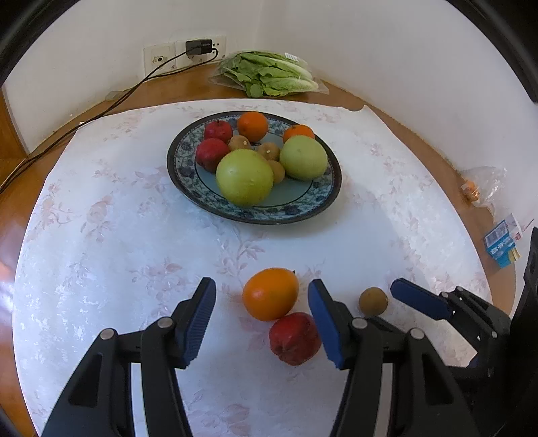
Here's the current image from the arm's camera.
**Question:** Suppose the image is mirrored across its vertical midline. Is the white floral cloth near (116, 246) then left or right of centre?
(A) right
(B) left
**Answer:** (A) right

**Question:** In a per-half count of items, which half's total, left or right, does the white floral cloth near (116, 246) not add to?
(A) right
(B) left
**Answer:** (A) right

